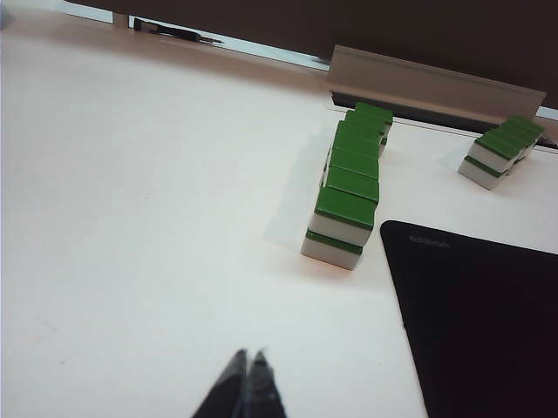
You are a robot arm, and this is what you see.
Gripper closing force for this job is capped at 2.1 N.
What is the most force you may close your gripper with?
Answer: 2.1 N
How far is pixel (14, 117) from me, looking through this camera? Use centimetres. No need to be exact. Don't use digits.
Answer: Thirty-six centimetres
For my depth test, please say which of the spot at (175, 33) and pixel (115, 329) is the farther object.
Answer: The spot at (175, 33)
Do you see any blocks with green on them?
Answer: Yes, there are green and white blocks on the table.
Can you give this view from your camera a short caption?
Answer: Green and white tiles stacked on a white table
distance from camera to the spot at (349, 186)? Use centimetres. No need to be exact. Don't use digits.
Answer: Thirty-one centimetres
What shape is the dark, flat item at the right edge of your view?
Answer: Rectangular with rounded corners
